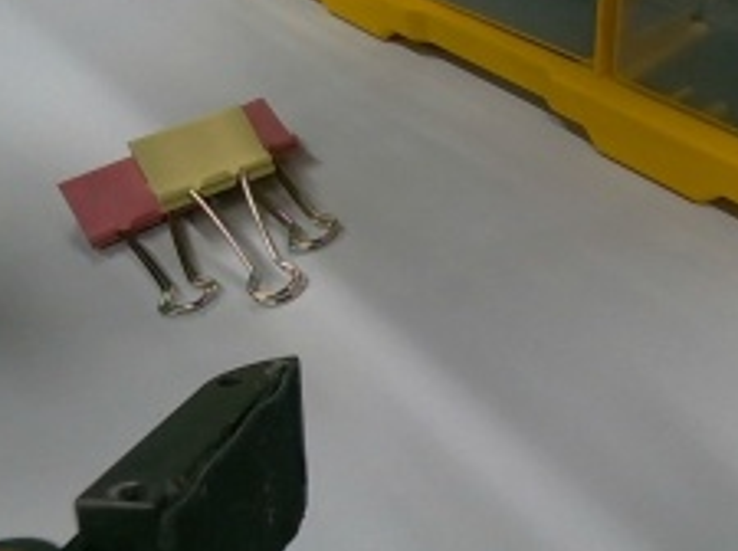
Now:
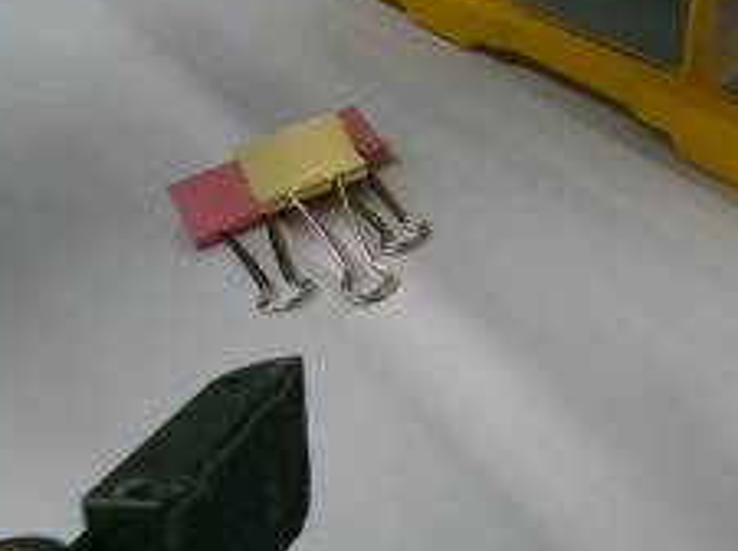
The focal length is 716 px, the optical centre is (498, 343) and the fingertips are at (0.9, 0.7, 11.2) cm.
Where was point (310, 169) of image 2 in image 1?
[213, 165]
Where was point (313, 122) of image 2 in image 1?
[216, 117]
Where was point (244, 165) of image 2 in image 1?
[142, 162]
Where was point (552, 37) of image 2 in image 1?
[466, 28]
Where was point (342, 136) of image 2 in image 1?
[247, 130]
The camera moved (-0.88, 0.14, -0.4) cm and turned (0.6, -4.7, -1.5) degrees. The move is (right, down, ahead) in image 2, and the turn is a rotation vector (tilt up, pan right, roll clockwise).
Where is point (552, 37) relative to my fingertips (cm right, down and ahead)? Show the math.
Same point in image 1: (466, 28)
Lens distortion: small
With the camera's turn undone = (466, 28) rotated by (-0.6, 4.7, 1.5) degrees = (533, 37)
Disparity in x = 533 - 552 = -19 px
Pixels from centre = 533 - 498 = 35 px
Depth = (focal length * move right - pixels from centre * move ahead) / disparity = (716 * (-0.88) - 35 * (-0.4)) / (-19) = (-630.08 - (-14)) / (-19) = -616.08 / (-19) = 32.4 cm
Right of the camera = (x - centre x) * depth / focal length = (552 - 498) * 32.4 / 716 = 2.4 cm
Down from the camera = (y - centre y) * depth / focal length = (37 - 343) * 32.4 / 716 = -13.8 cm
From the fingertips = (right, down, depth) - fingertips = (2.4, -13.8, 32.4) - (0.9, 0.7, 11.2) = (1.5, -14.5, 21.2) cm
Is that point where the fingertips would close? no
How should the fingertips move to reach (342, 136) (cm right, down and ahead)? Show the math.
Same point in image 1: (247, 130)
Lens distortion: small
With the camera's turn undone = (247, 130) rotated by (-0.6, 4.7, 1.5) degrees = (317, 138)
Disparity in x = 317 - 342 = -25 px
Pixels from centre = 317 - 498 = -181 px
Depth = (focal length * move right - pixels from centre * move ahead) / disparity = (716 * (-0.88) - (-181) * (-0.4)) / (-25) = (-630.08 - 72.4) / (-25) = -702.48 / (-25) = 28.1 cm
Right of the camera = (x - centre x) * depth / focal length = (342 - 498) * 28.1 / 716 = -6.1 cm
Down from the camera = (y - centre y) * depth / focal length = (136 - 343) * 28.1 / 716 = -8.1 cm
From the fingertips = (right, down, depth) - fingertips = (-6.1, -8.1, 28.1) - (0.9, 0.7, 11.2) = (-7.0, -8.8, 16.9) cm
Is that point where the fingertips would close? no
